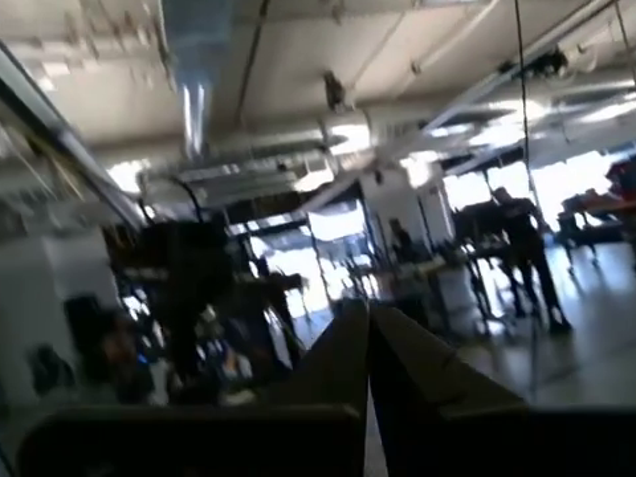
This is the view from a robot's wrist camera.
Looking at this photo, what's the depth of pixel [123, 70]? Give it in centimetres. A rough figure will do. 311cm, roughly.
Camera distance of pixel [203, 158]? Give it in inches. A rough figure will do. About 184in from the camera.
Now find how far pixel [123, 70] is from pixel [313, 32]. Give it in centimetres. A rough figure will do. They're about 144cm apart.
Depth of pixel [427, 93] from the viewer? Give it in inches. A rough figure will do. Maybe 194in.
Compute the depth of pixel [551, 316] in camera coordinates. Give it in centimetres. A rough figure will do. Somewhere near 461cm.
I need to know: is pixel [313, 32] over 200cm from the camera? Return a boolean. true
